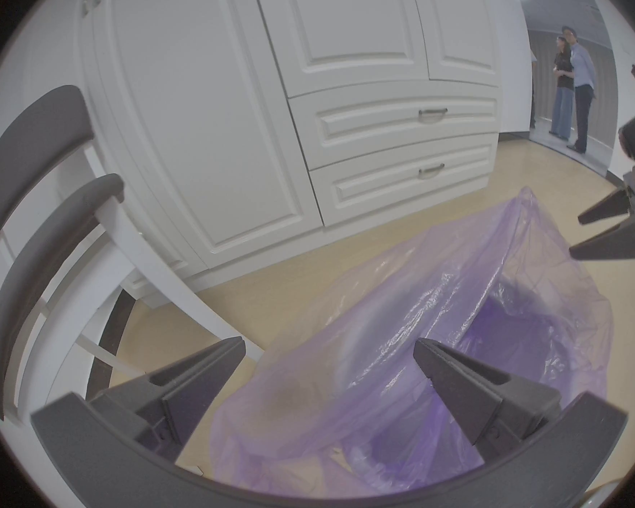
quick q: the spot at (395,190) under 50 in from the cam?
Yes
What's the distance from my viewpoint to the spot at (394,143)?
Approximately 448 mm
